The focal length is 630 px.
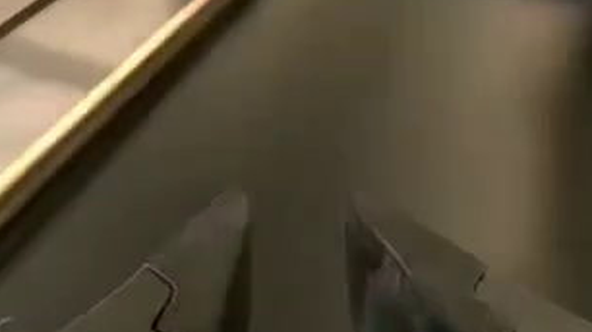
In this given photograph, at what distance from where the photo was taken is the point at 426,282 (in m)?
0.074

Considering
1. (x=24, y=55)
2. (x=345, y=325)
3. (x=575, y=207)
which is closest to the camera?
(x=345, y=325)

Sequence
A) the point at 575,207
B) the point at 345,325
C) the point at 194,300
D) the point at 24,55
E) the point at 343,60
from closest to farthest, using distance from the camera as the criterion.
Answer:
the point at 194,300 < the point at 345,325 < the point at 575,207 < the point at 343,60 < the point at 24,55

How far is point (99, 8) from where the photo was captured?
85.66 inches

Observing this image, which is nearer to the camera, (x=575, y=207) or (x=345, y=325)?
(x=345, y=325)

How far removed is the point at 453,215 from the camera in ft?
1.373

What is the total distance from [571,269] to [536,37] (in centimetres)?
26.1

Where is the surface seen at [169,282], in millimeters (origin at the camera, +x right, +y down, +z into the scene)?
(-14, 13, 71)

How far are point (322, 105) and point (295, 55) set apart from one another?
71mm

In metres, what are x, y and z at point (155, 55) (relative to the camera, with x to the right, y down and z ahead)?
(-0.116, -0.092, 0.506)

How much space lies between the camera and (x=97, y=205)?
40.9cm

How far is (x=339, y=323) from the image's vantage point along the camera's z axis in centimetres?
35.7

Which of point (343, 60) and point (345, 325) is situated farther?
point (343, 60)

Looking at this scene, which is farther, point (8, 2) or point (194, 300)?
point (8, 2)

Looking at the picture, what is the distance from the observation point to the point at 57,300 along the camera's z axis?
1.172 ft

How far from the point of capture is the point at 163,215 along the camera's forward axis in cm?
40.7

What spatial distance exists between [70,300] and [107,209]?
69 mm

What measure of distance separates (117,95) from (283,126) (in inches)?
5.08

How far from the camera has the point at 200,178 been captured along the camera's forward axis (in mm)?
431

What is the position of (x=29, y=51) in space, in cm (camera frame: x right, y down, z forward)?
(-87.4, -37.6, 197.1)

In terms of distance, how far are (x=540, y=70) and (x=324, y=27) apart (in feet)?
0.620

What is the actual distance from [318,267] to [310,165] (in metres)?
0.087

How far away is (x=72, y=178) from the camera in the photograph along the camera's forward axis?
0.424 meters
